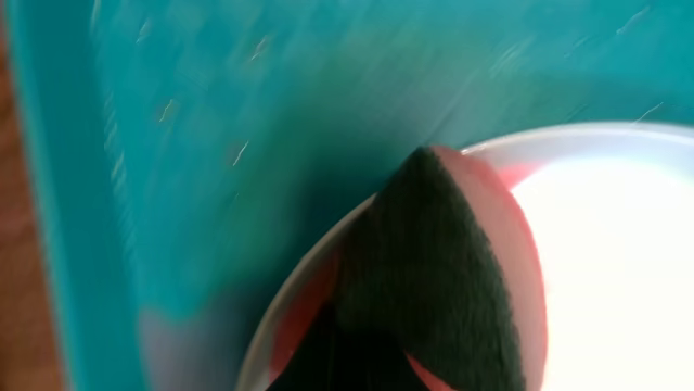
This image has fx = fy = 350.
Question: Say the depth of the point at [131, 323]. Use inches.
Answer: About 4.5 in.

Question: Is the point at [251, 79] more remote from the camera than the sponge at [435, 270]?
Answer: yep

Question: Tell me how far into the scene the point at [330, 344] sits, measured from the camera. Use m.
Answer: I'd say 0.070 m.

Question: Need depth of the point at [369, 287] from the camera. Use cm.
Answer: Around 7.9 cm.

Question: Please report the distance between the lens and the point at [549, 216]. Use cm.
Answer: Roughly 10.0 cm from the viewpoint.

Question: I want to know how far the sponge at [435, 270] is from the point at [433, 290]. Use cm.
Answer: Straight line: 0.4 cm.

